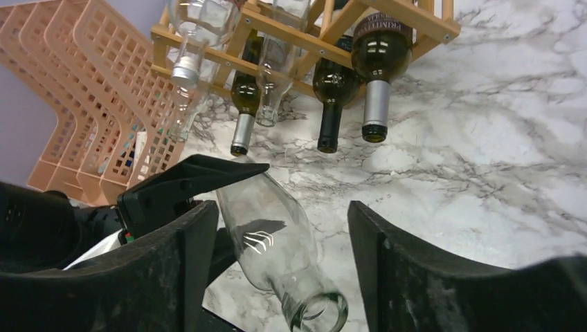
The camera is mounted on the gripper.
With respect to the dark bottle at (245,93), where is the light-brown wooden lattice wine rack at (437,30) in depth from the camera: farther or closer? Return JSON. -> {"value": "closer"}
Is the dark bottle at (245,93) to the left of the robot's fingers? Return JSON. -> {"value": true}
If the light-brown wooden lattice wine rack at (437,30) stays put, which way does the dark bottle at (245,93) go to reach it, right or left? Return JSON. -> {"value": "right"}
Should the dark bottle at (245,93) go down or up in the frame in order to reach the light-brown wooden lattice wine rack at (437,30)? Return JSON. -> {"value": "up"}
